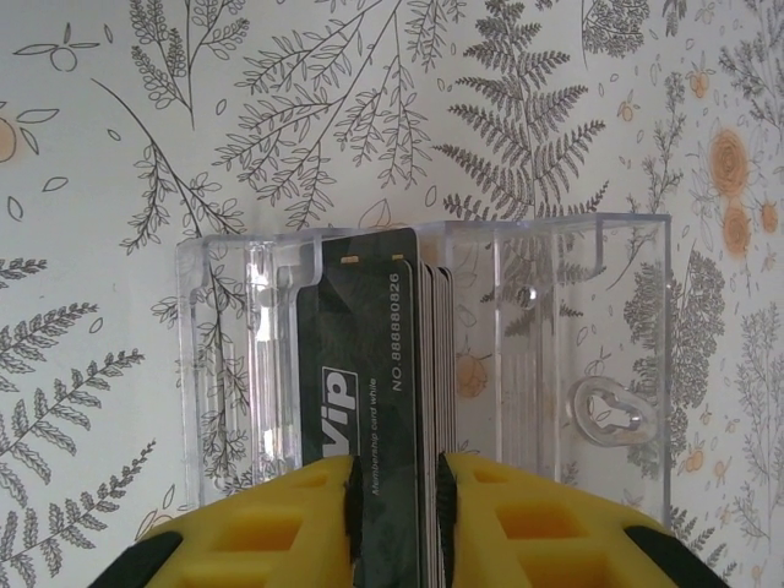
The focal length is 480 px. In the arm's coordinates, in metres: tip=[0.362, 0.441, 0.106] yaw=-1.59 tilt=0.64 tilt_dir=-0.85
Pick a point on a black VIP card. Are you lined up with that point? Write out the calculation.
Black VIP card: at (355, 317)
Where the gripper would land if lowered vertically: (329, 425)
Offset right in the picture ≈ 0.003 m
Offset up in the picture ≈ 0.029 m
Picture right, in the arm's axes = (cos(yaw), sin(yaw)) = (cos(-1.59), sin(-1.59)) = (-0.019, -1.000)
Picture up, in the arm's axes = (-sin(yaw), cos(yaw)) = (1.000, -0.019)
Move = offset right × picture right + offset up × picture up = 0.003 × (-0.019, -1.000) + 0.029 × (1.000, -0.019) = (0.029, -0.004) m
Target = tip + move = (0.362, 0.441) + (0.029, -0.004) = (0.391, 0.437) m
Length of the move = √(0.029² + (-0.004)²) = 0.029 m
Lined up (within 0.02 m)? 0.029 ≥ 0.02, so no
